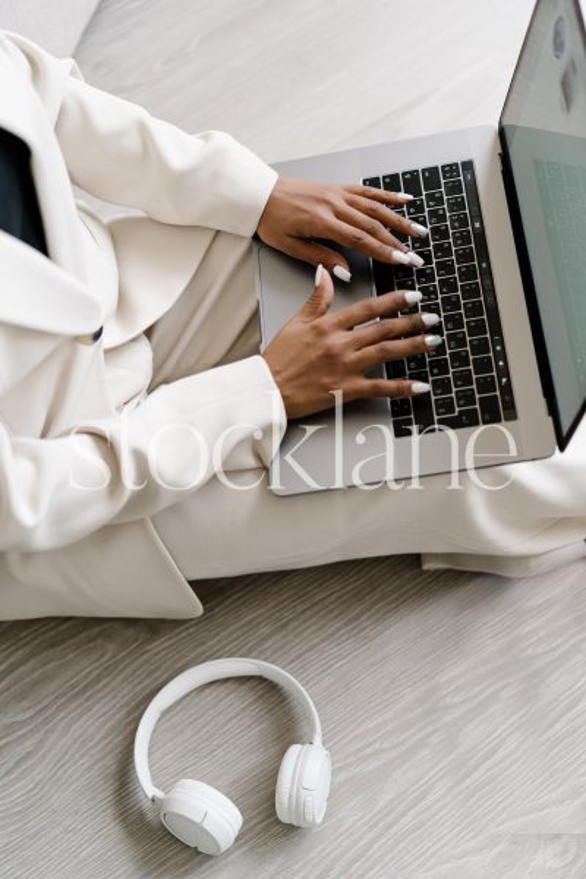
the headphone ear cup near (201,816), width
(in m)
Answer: around 0.075 meters
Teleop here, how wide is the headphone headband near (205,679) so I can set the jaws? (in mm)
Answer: around 167 millimeters
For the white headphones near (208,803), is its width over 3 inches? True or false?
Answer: true
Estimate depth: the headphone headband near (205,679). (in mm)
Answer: around 1485 millimeters
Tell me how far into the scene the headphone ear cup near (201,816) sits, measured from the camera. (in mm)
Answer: around 1343 millimeters
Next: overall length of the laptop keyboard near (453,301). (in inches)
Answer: around 9.3 inches
